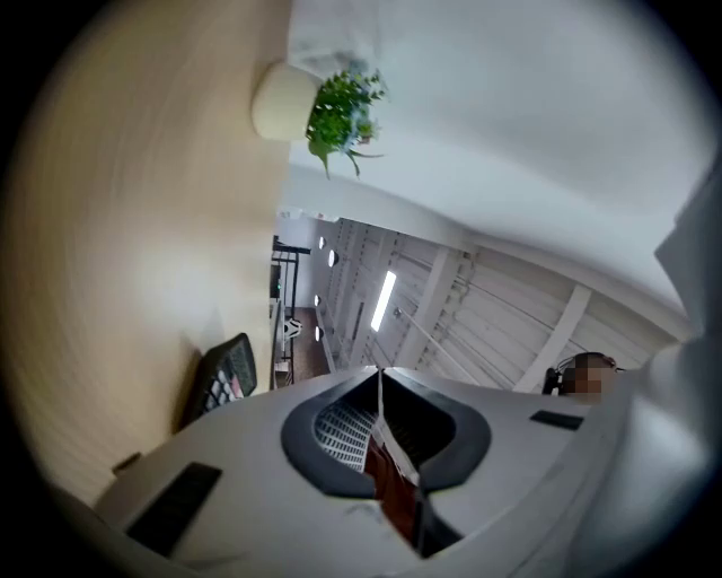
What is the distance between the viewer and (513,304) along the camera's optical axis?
162.3 centimetres

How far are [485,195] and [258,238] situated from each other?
902mm

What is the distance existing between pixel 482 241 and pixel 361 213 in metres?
1.322

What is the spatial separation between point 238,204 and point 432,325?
2785 mm

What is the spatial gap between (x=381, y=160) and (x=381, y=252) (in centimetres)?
337.8

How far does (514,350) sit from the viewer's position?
155.4 centimetres

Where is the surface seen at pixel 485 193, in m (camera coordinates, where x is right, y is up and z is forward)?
(0.491, 0.397, 0.619)

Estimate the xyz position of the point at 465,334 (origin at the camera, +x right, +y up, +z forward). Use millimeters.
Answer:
(1280, -723, 2168)

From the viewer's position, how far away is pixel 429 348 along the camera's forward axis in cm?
275.4

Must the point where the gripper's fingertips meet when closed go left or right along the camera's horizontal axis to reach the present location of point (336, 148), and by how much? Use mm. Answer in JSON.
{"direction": "left", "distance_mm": 66}

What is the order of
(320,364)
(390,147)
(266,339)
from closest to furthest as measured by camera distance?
(390,147) → (266,339) → (320,364)

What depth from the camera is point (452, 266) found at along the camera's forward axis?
2258mm

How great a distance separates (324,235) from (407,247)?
3.017 m

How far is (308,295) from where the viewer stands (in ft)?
18.210

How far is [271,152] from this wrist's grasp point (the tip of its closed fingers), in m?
0.490

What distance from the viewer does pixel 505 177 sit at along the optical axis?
403 millimetres

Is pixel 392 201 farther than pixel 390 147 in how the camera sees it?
Yes

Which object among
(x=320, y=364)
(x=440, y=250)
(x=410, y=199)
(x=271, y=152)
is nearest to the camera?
(x=271, y=152)

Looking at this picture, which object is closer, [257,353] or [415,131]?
[415,131]

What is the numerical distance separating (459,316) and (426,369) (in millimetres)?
1186

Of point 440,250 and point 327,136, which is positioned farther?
point 440,250

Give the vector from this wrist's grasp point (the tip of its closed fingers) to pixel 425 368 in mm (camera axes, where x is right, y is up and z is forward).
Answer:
(911, -1466, 2658)

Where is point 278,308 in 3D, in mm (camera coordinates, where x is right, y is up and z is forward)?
(-975, -258, 1577)

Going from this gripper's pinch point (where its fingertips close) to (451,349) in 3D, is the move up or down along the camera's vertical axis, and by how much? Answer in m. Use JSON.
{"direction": "down", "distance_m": 0.943}

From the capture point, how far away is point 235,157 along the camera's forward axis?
0.152 meters

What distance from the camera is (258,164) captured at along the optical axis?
0.824 feet

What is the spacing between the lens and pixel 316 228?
525.3 centimetres
